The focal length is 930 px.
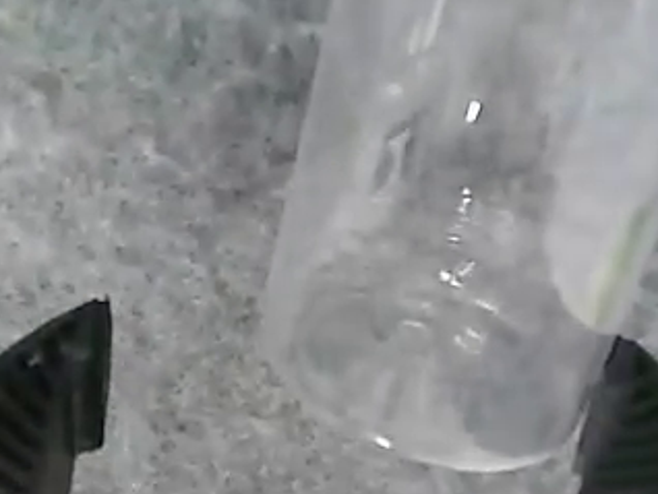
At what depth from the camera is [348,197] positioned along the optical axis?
0.460 ft

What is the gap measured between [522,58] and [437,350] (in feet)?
0.163

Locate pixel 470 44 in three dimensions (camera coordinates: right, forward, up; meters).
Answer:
(0.019, 0.130, 0.028)

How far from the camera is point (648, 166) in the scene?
5.55 inches

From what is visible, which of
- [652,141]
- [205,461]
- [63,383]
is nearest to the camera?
[63,383]

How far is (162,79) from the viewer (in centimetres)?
12.9

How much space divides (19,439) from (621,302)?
9.4cm

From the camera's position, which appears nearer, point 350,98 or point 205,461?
point 350,98

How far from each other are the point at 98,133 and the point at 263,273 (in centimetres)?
3.4

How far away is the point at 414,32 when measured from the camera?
0.129m

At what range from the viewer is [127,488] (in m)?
0.164

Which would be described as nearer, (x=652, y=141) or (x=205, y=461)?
(x=652, y=141)

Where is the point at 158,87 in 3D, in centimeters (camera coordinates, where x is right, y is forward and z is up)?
(-2.4, 12.9, 2.3)

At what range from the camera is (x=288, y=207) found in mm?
140

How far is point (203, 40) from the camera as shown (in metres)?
0.127

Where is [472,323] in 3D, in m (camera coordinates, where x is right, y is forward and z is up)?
(0.023, 0.153, -0.012)

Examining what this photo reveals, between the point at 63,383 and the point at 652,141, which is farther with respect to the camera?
the point at 652,141

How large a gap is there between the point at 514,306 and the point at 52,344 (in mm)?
72

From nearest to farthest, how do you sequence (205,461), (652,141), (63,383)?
(63,383) < (652,141) < (205,461)

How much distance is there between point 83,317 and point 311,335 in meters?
0.038

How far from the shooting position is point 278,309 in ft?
0.489

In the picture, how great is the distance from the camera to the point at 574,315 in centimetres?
15.3

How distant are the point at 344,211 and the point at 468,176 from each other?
0.74 inches
